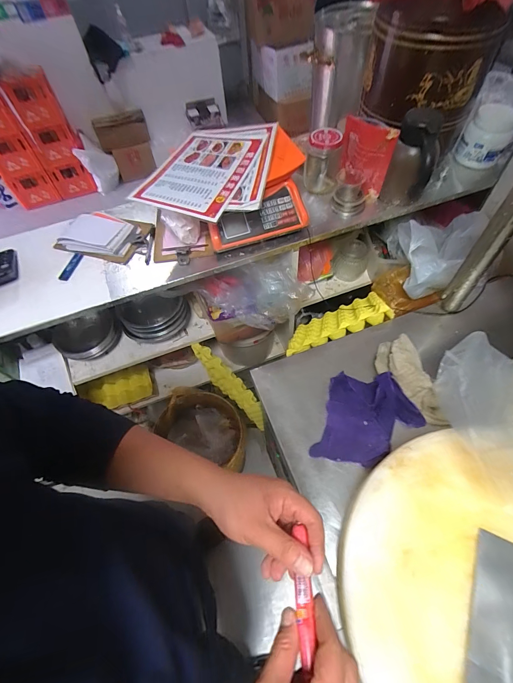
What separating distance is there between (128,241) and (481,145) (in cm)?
94.8

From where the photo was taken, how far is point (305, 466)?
609 mm

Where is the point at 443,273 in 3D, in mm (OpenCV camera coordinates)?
(481, -175, 836)

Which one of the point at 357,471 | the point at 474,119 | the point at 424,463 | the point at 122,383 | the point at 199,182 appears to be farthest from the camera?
the point at 122,383

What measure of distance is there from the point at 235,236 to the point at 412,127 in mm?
468

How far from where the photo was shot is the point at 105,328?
943 mm

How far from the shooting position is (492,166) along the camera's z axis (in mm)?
902

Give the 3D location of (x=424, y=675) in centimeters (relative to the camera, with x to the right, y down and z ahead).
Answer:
(20.0, 39.7, 38.5)

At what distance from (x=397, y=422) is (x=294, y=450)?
20.8cm

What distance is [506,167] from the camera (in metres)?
0.873

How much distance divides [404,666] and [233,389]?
627 millimetres

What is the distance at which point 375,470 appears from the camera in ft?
1.693

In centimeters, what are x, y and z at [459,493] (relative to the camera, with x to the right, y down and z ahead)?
(30.7, 23.0, 49.1)

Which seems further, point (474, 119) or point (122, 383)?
point (122, 383)

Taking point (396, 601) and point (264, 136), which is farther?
point (264, 136)

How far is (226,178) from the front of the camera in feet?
2.324

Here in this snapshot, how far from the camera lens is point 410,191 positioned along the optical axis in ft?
2.617

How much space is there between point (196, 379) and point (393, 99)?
1.017m

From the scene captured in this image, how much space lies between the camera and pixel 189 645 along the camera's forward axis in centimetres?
31.8

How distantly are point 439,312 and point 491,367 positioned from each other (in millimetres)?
255

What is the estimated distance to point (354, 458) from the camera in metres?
0.606

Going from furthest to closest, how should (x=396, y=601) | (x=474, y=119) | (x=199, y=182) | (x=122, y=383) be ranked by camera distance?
(x=122, y=383) > (x=474, y=119) > (x=199, y=182) > (x=396, y=601)

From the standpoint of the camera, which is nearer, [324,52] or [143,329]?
[143,329]
